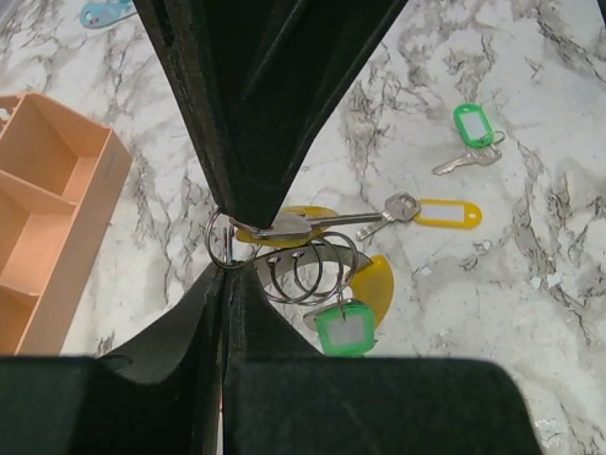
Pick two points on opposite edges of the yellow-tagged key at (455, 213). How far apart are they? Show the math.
True size ≈ 4.2 cm
Opposite edges: (420, 211), (481, 216)
Apparent size = √((481 - 420)² + (216 - 211)²) = 61 px
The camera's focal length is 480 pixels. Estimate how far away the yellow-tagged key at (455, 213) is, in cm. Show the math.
Distance from the camera = focal length × true size / apparent size = 480 × 4.2 / 61 = 33.0 cm
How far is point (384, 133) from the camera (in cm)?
40.6
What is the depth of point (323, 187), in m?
0.391
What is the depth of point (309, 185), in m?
0.395
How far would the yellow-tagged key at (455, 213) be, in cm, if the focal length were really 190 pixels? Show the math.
Distance from the camera = focal length × true size / apparent size = 190 × 4.2 / 61 = 13.1 cm
